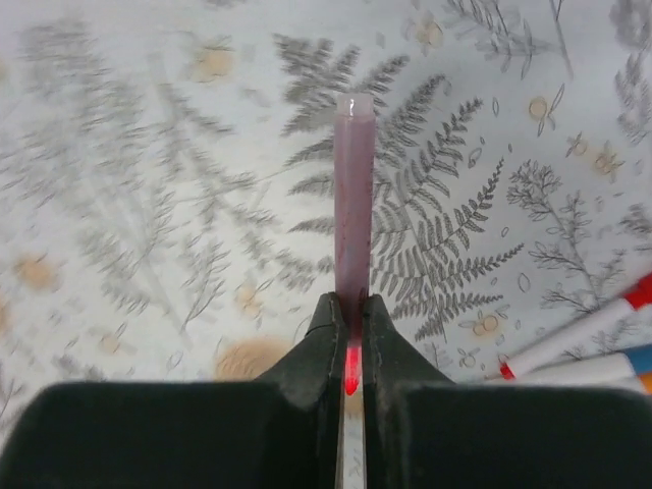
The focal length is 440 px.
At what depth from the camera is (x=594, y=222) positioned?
20.3cm

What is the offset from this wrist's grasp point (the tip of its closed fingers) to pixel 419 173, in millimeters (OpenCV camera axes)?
(32, -52, 49)

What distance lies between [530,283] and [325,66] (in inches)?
5.59

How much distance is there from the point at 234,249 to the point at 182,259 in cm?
2.6

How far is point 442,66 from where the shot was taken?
0.601 feet

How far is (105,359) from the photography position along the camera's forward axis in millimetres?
235

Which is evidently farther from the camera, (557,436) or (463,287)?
(463,287)

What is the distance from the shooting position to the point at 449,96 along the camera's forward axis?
18.7cm

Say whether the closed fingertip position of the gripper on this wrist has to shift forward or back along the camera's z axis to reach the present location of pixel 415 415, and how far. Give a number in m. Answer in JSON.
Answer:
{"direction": "back", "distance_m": 0.117}

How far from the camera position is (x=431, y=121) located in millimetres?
190

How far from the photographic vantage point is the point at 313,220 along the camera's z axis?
207mm

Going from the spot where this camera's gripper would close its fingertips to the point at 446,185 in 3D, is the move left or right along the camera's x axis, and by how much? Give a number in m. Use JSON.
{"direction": "right", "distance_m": 0.046}

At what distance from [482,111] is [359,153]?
100 mm

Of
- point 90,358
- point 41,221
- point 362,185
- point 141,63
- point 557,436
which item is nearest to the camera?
point 557,436

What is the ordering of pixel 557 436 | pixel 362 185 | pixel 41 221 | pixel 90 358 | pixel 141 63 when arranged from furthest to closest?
pixel 90 358, pixel 41 221, pixel 141 63, pixel 362 185, pixel 557 436

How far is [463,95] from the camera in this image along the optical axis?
0.19 m

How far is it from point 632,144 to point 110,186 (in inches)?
9.34

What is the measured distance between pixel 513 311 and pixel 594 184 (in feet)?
0.24

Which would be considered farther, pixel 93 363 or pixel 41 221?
pixel 93 363

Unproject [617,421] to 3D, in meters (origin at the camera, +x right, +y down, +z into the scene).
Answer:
(0.021, 0.013, 0.030)

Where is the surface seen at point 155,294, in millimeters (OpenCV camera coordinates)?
(-83, 25, 222)

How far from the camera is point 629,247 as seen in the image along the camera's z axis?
206 millimetres

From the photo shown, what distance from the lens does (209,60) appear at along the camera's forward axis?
186 mm

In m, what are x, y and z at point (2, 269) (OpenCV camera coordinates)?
(-0.154, 0.012, 0.220)

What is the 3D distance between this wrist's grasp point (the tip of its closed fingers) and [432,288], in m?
0.08

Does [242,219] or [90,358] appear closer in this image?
[242,219]

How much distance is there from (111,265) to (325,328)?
15.0 cm
